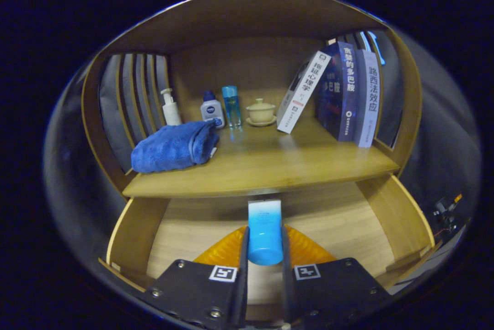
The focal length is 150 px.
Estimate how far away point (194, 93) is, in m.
0.390
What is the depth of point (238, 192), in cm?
19.7
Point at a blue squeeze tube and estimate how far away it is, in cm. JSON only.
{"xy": [265, 231], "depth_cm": 12.9}
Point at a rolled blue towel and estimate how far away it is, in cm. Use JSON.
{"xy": [173, 146], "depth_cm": 22.2}
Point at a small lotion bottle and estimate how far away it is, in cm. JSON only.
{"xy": [211, 110], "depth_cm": 38.0}
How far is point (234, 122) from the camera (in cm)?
40.6
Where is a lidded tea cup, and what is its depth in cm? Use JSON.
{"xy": [260, 111], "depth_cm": 36.7}
